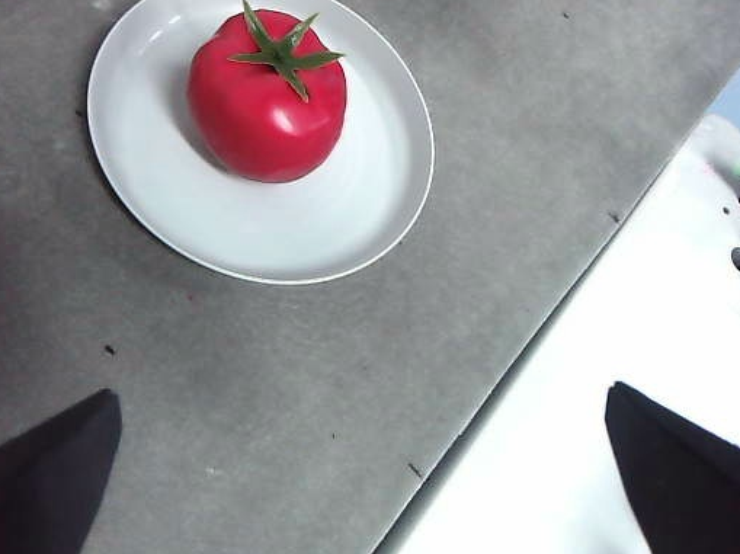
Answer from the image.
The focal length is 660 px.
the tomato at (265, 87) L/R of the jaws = left
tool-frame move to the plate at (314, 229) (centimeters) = left 2.9 / down 4.6 / forward 23.3
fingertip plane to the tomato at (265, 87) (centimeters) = 20.9
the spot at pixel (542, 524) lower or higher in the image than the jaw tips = lower
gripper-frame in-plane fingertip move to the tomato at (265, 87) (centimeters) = left 4.8 / up 3.2
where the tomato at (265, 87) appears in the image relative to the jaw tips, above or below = above
